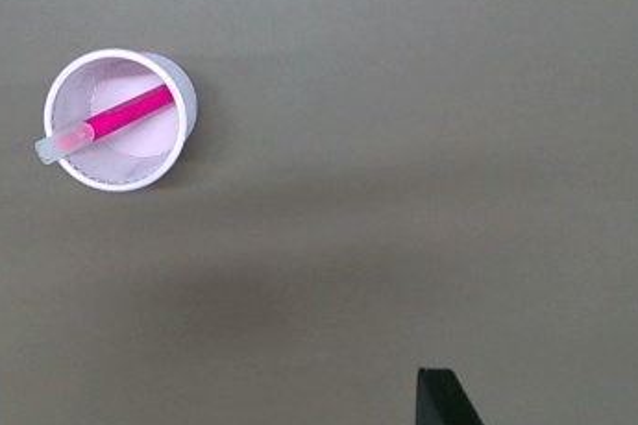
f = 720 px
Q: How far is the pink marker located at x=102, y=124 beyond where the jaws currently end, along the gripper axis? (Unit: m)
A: 0.326 m
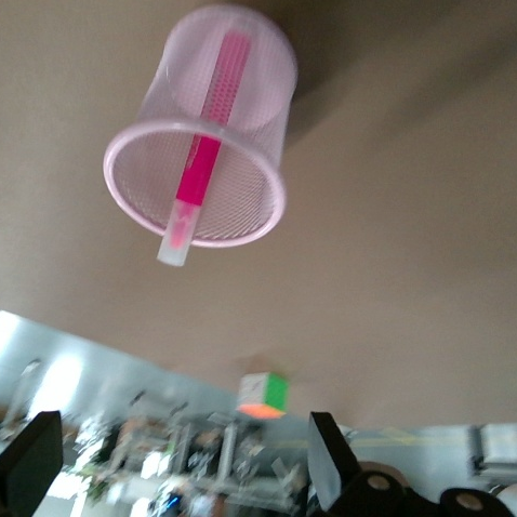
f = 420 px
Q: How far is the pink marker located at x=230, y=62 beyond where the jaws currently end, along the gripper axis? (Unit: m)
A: 0.041 m
